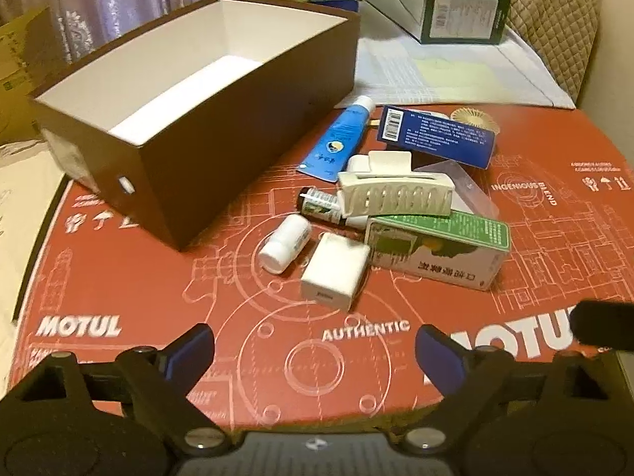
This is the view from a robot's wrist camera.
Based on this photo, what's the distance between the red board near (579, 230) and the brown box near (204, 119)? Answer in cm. roughly 39.7 cm
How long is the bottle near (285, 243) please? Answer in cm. It's 5.6 cm long.
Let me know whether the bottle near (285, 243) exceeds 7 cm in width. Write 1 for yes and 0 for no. 0
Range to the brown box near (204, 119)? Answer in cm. Close to 27.9 cm.
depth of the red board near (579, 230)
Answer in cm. Around 34.8 cm.
